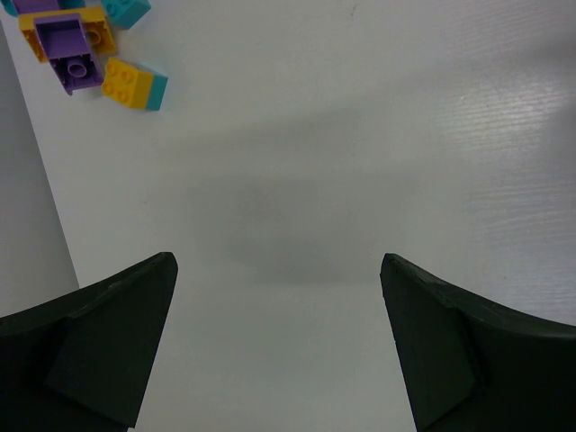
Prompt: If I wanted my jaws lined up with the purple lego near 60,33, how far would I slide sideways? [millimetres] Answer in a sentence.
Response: The lateral shift required before the jaws line up with the purple lego near 60,33 is 169 millimetres to the left.

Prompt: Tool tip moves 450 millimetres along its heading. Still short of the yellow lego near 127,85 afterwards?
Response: no

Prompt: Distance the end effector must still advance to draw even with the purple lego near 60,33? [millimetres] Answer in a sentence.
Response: Ignoring sideways offset, the purple lego near 60,33 is ahead of the fingertips along the gripper's pointing direction by 196 millimetres.

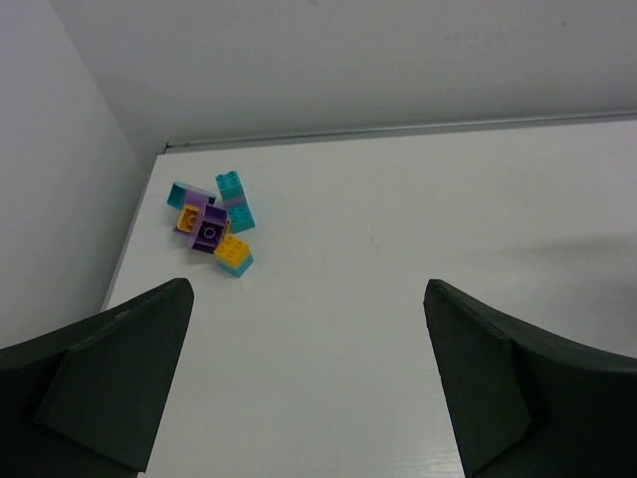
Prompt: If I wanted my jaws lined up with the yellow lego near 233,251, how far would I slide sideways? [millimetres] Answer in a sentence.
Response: The lateral shift required before the jaws line up with the yellow lego near 233,251 is 103 millimetres to the left.

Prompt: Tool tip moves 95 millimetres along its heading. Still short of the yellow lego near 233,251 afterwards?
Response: yes

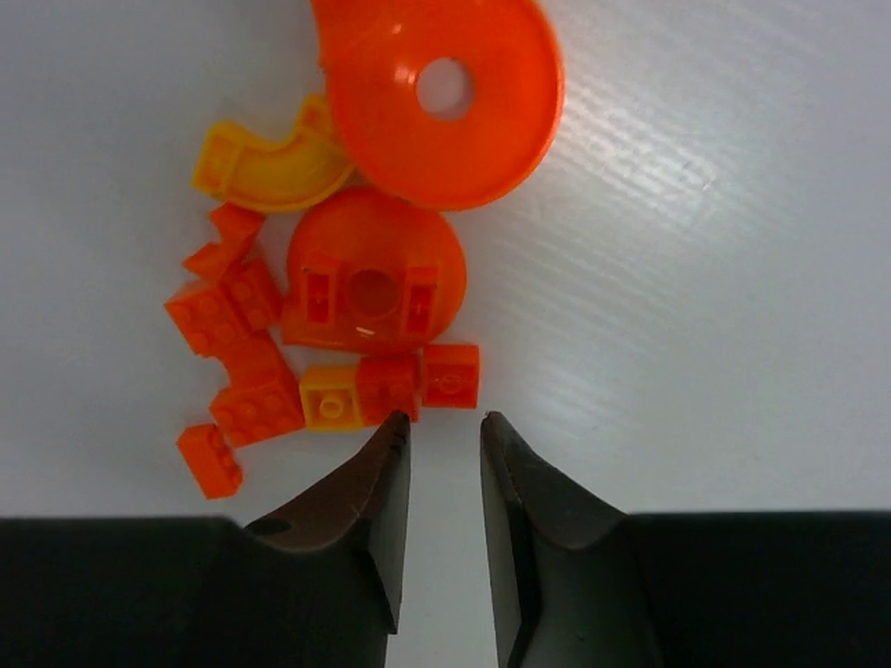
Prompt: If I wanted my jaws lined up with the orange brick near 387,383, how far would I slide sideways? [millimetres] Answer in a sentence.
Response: The lateral shift required before the jaws line up with the orange brick near 387,383 is 16 millimetres to the left.

